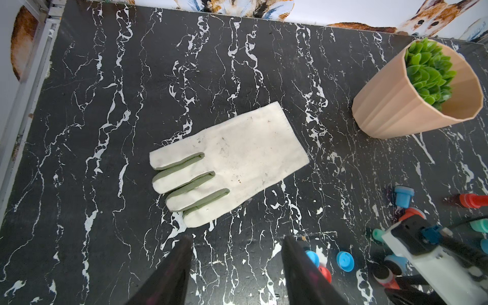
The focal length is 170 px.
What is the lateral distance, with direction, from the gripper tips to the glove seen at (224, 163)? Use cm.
My estimate is 2.4 cm to the left.

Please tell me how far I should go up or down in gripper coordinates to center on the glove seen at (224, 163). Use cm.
It's 6.3 cm down.

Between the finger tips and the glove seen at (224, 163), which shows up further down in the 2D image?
The finger tips are further down in the 2D image.

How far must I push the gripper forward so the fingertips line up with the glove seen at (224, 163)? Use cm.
Looks like 18.5 cm.

